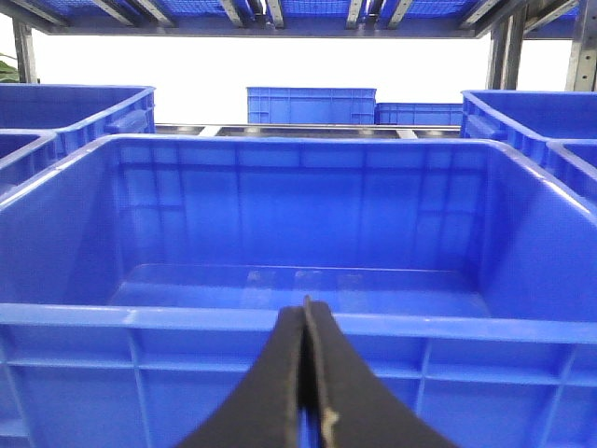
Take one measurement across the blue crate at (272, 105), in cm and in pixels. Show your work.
True span ≈ 42.3 cm
Opposite edges: (248, 105), (374, 107)
Span in pixels = √((374 - 248)² + (107 - 105)²) = 126 px
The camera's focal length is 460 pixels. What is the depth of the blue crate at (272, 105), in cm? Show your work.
Distance = focal length · true span / span in pixels = 460 · 42.3 / 126 = 154.4 cm
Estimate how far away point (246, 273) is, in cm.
54.7
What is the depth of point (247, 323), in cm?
21.2
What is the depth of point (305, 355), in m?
0.09
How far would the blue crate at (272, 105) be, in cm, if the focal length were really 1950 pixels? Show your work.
Distance = focal length · true span / span in pixels = 1950 · 42.3 / 126 = 654.6 cm
